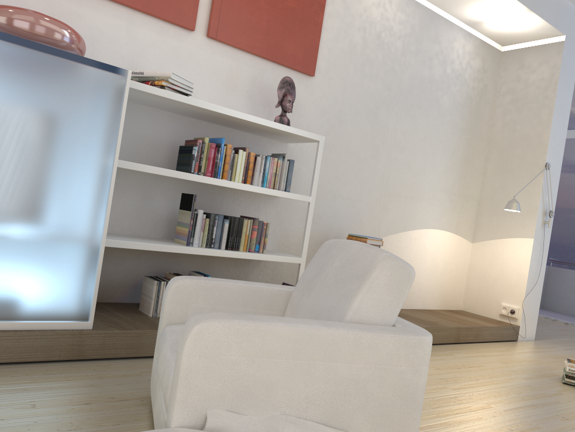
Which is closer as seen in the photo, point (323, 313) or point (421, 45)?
point (323, 313)

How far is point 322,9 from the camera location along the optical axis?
4316mm

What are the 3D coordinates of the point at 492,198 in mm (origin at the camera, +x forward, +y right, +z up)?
(5831, 2315, 194)

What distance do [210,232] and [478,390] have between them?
2.02 meters

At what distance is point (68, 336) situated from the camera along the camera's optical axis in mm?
2678

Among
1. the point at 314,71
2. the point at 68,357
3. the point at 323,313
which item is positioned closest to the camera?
the point at 323,313

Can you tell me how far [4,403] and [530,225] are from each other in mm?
5036

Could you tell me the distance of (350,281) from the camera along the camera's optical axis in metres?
1.98

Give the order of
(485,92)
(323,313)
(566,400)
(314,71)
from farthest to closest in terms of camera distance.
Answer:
(485,92) > (314,71) > (566,400) > (323,313)

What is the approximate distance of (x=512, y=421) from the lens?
2827mm

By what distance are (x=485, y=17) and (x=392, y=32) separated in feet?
3.80

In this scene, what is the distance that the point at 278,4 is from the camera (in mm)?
4054

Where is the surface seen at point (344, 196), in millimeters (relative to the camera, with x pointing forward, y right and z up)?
(4706, 521, 172)

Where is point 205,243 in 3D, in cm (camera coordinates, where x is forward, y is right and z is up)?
(346, -54, -18)

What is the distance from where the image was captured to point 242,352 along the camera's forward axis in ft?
5.29

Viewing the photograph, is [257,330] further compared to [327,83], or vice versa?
[327,83]

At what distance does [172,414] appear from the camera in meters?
1.57

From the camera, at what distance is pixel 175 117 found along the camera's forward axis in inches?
145

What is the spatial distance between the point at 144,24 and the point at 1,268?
186 cm

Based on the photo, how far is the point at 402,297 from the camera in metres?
1.93

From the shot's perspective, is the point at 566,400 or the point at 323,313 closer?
the point at 323,313

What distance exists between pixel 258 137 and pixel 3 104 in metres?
1.99

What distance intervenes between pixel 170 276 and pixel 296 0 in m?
2.39
